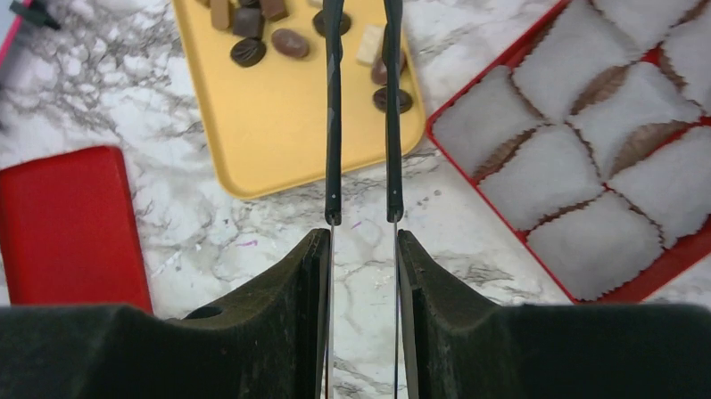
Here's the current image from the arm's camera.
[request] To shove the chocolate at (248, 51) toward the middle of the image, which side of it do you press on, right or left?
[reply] left
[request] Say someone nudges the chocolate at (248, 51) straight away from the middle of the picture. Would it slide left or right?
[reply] left
